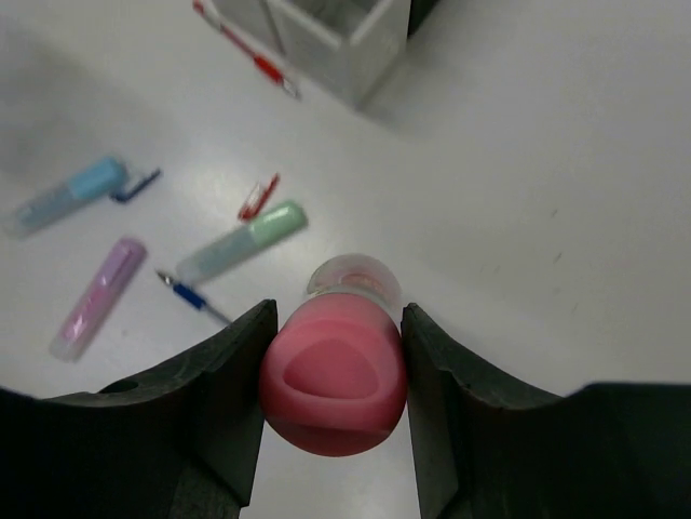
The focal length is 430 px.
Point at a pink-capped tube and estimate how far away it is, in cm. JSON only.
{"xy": [116, 273], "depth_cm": 36.0}
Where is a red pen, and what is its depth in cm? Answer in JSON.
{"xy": [265, 62], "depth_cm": 37.8}
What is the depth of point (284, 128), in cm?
37.8
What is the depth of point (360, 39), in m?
0.273
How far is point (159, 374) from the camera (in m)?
0.083
